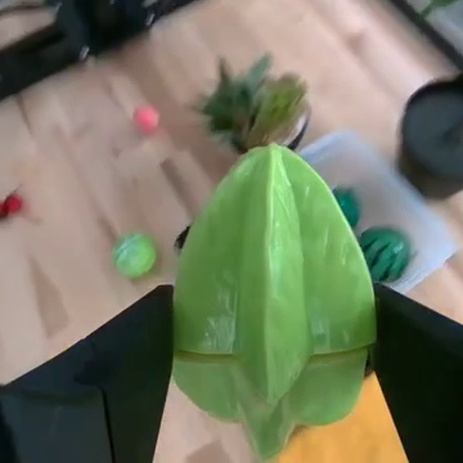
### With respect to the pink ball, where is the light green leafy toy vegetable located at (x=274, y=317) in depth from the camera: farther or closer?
closer

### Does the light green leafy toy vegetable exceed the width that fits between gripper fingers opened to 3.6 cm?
Yes.

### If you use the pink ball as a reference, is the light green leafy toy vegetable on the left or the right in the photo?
right

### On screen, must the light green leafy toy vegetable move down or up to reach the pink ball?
up

